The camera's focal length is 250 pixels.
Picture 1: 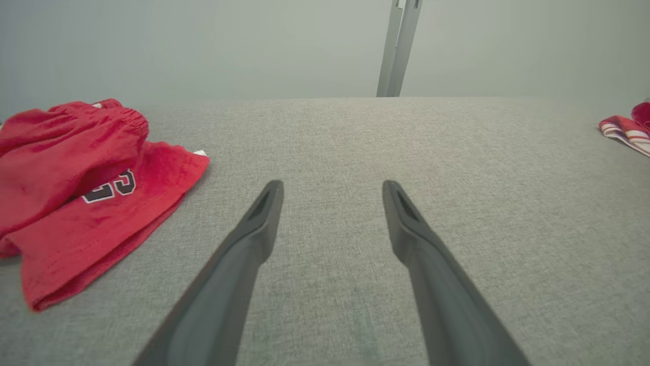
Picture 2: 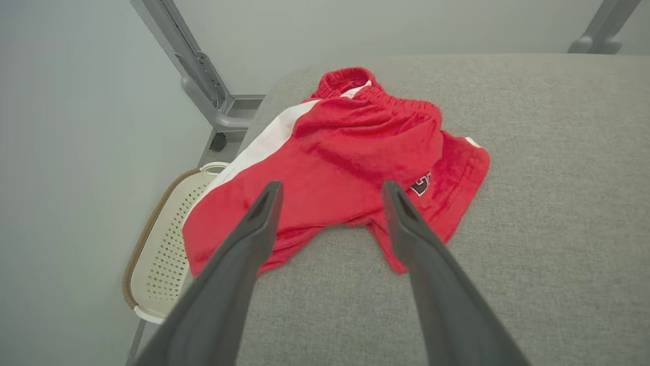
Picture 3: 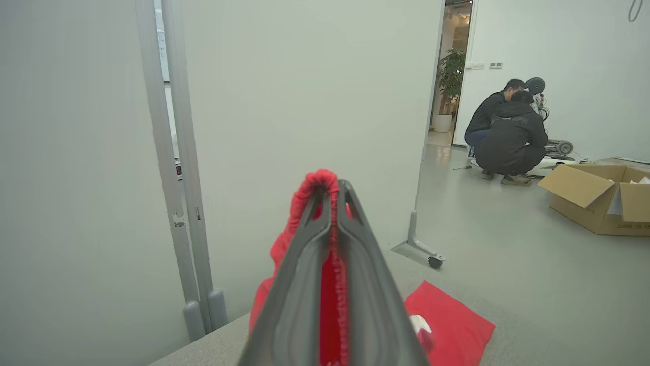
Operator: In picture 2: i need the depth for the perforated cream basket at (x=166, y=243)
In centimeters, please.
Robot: Looks like 53.6 centimeters.
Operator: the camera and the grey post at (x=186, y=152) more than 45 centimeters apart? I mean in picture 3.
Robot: yes
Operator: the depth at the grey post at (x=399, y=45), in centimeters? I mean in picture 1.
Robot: I'd say 63.8 centimeters.
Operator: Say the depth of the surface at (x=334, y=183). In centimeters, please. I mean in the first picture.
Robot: That's 20.9 centimeters.
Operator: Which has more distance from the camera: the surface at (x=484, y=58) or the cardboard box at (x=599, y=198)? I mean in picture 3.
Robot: That's the surface at (x=484, y=58).
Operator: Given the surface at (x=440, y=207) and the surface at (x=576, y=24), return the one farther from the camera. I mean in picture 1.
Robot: Looks like the surface at (x=576, y=24).
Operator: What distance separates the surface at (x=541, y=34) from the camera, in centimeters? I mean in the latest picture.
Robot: That's 299.0 centimeters.
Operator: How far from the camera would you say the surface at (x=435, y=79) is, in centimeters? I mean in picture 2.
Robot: Approximately 31.3 centimeters.
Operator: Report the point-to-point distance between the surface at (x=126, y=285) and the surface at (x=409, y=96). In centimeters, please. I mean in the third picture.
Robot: Roughly 113.8 centimeters in a straight line.
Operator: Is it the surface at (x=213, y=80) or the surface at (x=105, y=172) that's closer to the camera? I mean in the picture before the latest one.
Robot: Should be the surface at (x=105, y=172).
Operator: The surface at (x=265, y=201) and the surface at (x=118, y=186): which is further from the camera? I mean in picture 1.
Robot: the surface at (x=118, y=186)
